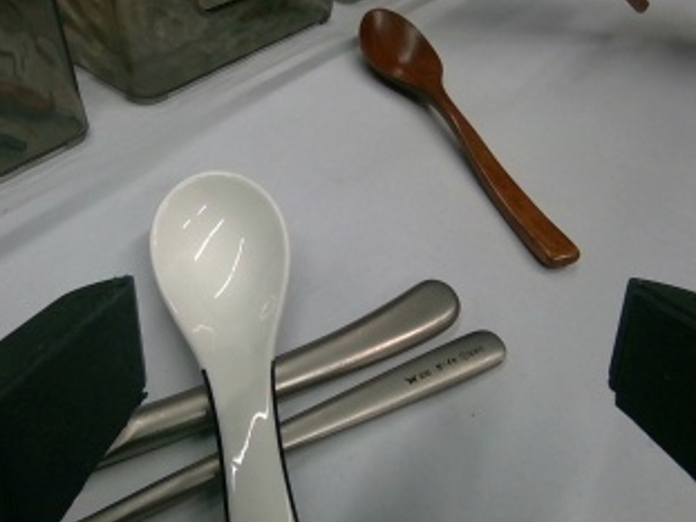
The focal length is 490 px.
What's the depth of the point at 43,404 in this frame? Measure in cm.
Looks like 5.9 centimetres.
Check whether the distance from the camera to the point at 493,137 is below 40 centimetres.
yes
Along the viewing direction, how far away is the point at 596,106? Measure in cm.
28.2 centimetres from the camera.
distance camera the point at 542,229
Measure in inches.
Close to 7.6 inches.
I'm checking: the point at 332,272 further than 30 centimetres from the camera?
no
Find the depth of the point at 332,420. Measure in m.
0.132 metres.
